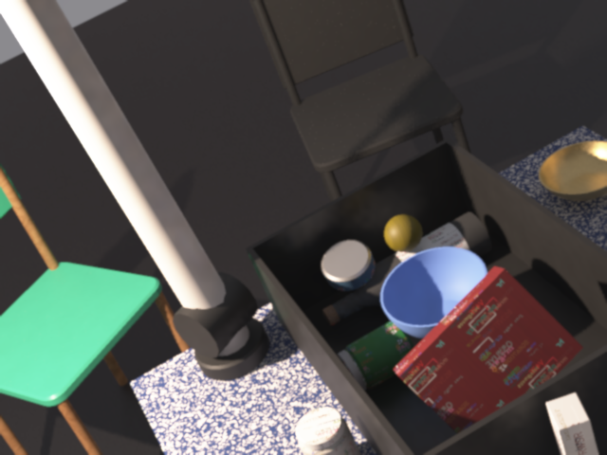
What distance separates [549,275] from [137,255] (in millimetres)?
2271

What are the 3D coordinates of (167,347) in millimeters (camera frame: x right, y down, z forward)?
(-416, 367, 3280)

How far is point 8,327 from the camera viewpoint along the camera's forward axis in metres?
2.798

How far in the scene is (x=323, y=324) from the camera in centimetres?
182.8

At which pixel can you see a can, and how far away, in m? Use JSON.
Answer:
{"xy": [348, 265], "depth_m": 1.760}

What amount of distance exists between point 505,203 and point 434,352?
0.379 m

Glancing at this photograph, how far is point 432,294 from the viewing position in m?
1.706

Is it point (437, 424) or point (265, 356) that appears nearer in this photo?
point (437, 424)

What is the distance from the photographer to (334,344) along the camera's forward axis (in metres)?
1.778

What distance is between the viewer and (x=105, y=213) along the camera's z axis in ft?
13.342

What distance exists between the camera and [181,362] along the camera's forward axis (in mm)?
1880

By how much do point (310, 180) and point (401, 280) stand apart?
2.091 meters

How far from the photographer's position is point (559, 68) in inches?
150.13

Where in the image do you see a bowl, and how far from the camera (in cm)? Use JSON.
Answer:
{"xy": [577, 172], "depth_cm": 192.7}

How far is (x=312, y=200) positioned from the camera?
3.664m

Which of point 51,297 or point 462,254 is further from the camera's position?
point 51,297

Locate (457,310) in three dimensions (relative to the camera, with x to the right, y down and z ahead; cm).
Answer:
(21.2, 11.4, 147.6)

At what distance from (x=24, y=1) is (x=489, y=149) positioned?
7.550 ft

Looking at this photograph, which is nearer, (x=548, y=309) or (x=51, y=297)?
(x=548, y=309)
